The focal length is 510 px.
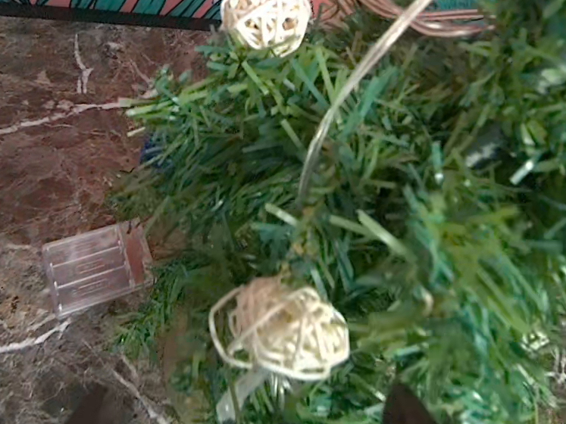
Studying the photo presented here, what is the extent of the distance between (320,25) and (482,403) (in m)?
0.115

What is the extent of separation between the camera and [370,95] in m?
0.142

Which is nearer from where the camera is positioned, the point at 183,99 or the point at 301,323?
the point at 301,323

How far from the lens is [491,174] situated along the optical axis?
0.440 feet

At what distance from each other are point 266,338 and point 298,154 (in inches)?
1.91

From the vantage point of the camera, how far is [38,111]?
44.1 centimetres

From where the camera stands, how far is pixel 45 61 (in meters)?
0.463

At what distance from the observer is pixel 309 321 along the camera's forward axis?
0.437 feet

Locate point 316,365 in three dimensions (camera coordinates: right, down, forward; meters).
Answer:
(0.007, 0.034, 0.133)

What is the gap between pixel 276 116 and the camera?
154mm

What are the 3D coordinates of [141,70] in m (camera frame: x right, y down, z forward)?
(-0.146, -0.136, 0.496)

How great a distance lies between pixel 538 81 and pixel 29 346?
367 millimetres

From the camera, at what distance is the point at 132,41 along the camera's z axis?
507 mm

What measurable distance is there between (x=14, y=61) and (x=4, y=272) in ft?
0.634

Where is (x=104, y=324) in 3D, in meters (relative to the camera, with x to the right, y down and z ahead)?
(-0.137, 0.077, 0.396)

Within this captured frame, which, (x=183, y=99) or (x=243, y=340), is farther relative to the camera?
(x=183, y=99)

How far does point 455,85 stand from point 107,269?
31.9cm

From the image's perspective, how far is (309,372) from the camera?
140 mm

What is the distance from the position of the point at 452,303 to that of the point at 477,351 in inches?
0.66

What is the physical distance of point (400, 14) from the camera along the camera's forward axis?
15.4 cm
